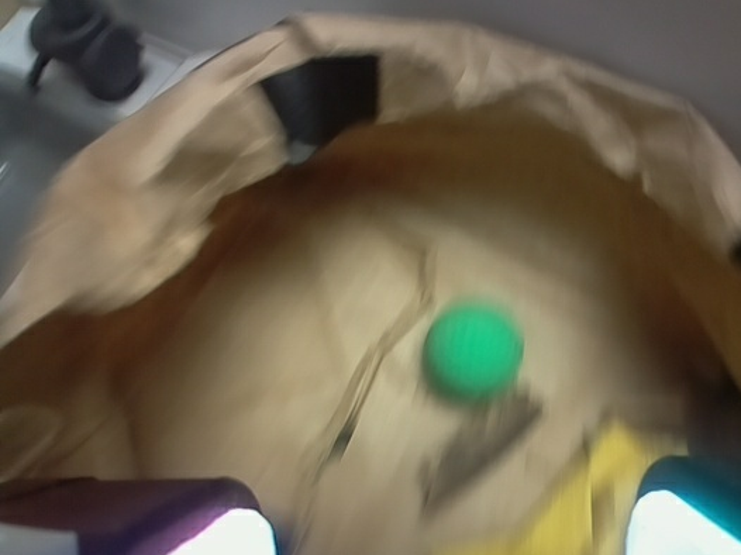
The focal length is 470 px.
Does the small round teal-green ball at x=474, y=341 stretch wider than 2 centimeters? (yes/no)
Yes

